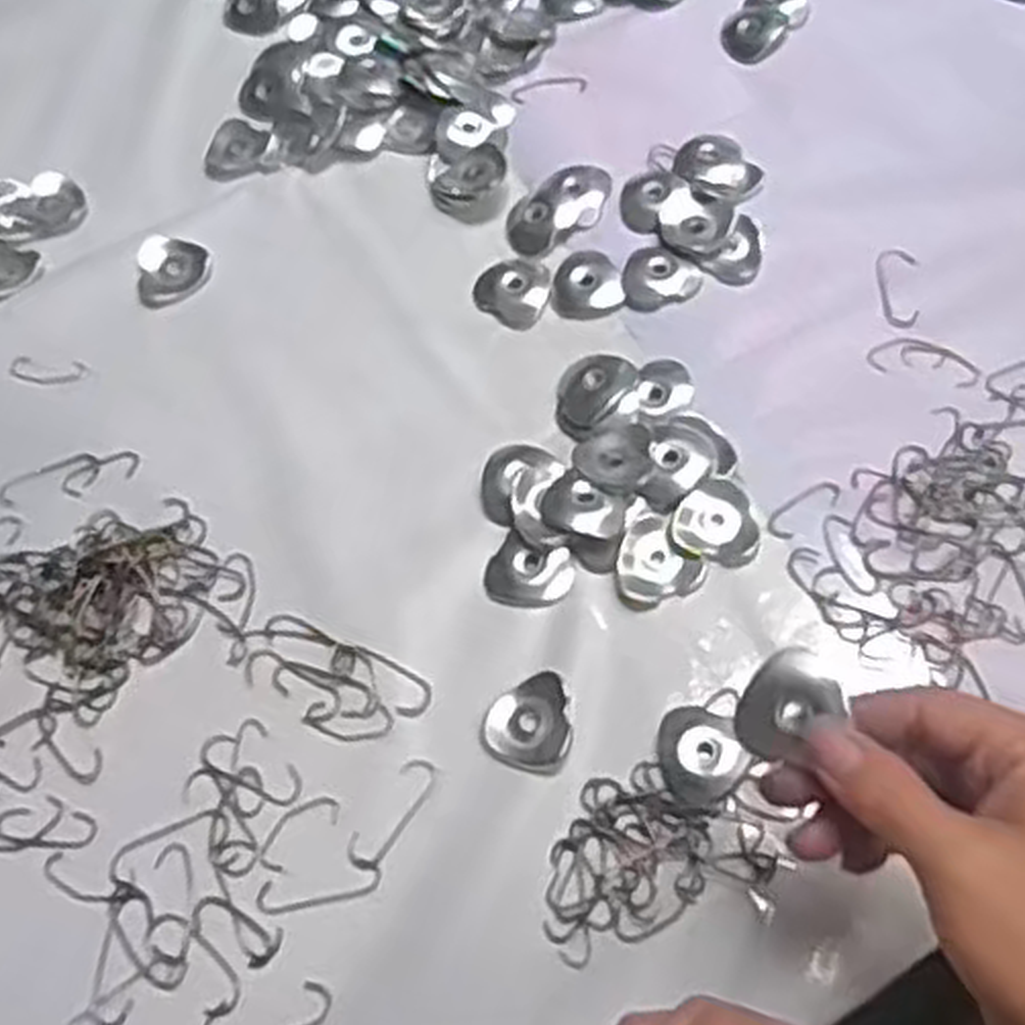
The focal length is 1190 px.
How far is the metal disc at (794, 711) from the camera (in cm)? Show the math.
Opposite edges: (741, 746), (827, 670)
Actual size: about 3.4 cm
Apparent size = sqrt((827 - 741)^2 + (746 - 670)^2) = 115 px
Depth = focal length * actual size / apparent size = 1190 * 3.4 / 115 = 35.2 cm
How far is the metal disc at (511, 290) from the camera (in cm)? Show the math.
Opposite edges: (472, 294), (550, 294)
Actual size: about 3.7 cm
Apparent size = 550 - 472 = 78 px
Depth = focal length * actual size / apparent size = 1190 * 3.7 / 78 = 56.4 cm
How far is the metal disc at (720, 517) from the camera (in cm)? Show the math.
Opposite edges: (669, 525), (759, 525)
Actual size: about 3.8 cm
Apparent size = 759 - 669 = 90 px
Depth = focal length * actual size / apparent size = 1190 * 3.8 / 90 = 50.2 cm
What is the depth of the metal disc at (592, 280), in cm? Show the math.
Opposite edges: (551, 289), (622, 289)
Actual size: about 3.3 cm
Apparent size = 622 - 551 = 71 px
Depth = focal length * actual size / apparent size = 1190 * 3.3 / 71 = 55.3 cm
